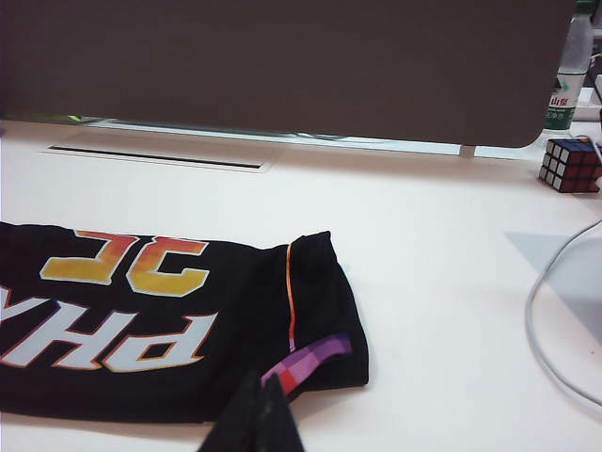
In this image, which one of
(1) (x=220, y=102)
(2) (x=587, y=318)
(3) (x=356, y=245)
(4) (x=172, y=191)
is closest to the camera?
(2) (x=587, y=318)

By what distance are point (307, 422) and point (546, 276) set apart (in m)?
0.28

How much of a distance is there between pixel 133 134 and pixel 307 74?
35.0 centimetres

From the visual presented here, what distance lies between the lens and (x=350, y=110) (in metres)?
0.70

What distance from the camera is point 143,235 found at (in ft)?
1.39

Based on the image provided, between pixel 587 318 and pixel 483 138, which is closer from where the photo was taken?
pixel 587 318

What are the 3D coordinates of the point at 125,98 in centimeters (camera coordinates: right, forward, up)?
(-32.9, 78.3, 23.0)

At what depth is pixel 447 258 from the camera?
43.4 centimetres

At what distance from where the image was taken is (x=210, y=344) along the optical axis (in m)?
0.30

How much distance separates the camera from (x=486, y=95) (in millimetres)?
645

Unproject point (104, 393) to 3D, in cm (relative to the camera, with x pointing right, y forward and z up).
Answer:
(-12.5, 26.8, -10.5)

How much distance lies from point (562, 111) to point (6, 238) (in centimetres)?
81.0

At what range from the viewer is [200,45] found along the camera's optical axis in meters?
0.70

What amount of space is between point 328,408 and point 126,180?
46.1 centimetres

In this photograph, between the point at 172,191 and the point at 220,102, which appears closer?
the point at 172,191

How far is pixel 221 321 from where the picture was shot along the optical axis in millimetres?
333

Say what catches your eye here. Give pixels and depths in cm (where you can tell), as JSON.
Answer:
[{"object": "bottle", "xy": [566, 85], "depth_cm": 69.4}, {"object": "jersey", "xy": [142, 321], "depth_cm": 33.8}, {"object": "grey cable", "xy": [530, 312]}]

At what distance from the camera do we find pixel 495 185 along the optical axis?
1.981ft
